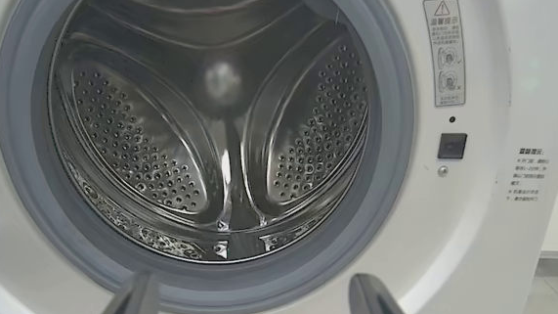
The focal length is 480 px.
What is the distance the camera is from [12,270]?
14.92 inches

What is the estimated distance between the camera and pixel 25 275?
0.381 m

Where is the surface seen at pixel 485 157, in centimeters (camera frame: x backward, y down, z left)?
(-37.1, 0.2, -15.6)

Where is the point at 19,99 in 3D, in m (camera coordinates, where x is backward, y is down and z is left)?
(-0.342, -0.041, 0.186)

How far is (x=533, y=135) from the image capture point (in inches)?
14.06

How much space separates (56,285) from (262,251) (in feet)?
0.589

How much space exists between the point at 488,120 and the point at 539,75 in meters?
0.044

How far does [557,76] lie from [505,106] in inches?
1.50

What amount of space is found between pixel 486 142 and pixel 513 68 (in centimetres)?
5.6

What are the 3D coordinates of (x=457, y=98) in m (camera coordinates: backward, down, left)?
(-0.361, -0.041, -0.130)

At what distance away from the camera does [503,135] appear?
1.172ft

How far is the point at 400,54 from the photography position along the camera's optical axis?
0.346m

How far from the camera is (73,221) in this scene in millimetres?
378

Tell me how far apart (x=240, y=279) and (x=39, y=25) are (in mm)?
247

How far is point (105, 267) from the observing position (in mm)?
388

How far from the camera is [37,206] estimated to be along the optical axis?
0.367 meters

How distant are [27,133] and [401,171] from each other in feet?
0.923

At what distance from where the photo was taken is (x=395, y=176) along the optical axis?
375 millimetres
